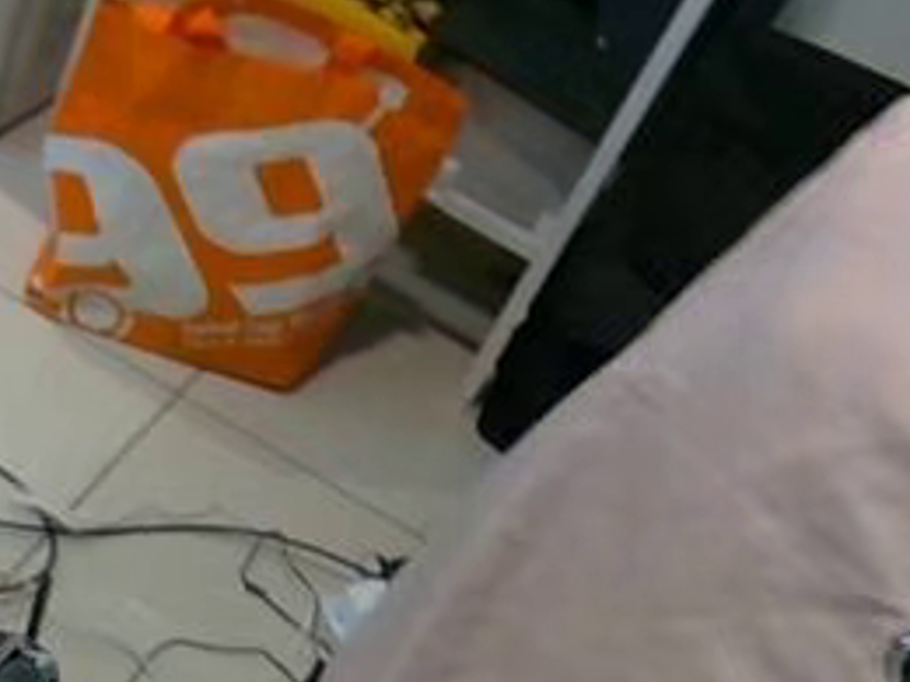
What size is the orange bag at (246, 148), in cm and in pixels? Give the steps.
Actual span ≈ 34.6 cm
Opposite edges: (164, 353), (301, 12)
Apparent span = √((301 − 164)² + (353 − 12)²) = 367 px
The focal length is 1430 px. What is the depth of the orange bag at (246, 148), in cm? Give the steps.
Depth = focal length × actual span ÷ apparent span = 1430 × 34.6 ÷ 367 = 134.8 cm
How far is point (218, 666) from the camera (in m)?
1.201
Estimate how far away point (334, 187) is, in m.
1.328
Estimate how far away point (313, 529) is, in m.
1.344
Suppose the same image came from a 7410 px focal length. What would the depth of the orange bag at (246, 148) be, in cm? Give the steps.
Depth = focal length × actual span ÷ apparent span = 7410 × 34.6 ÷ 367 = 698.6 cm
